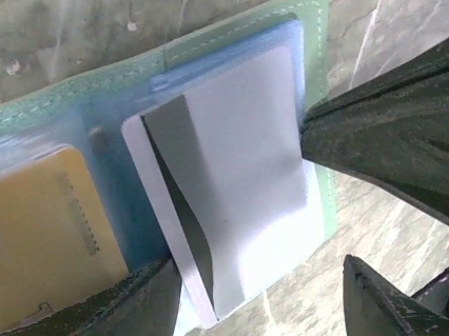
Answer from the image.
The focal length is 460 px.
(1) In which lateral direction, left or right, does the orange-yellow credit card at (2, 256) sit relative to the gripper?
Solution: left
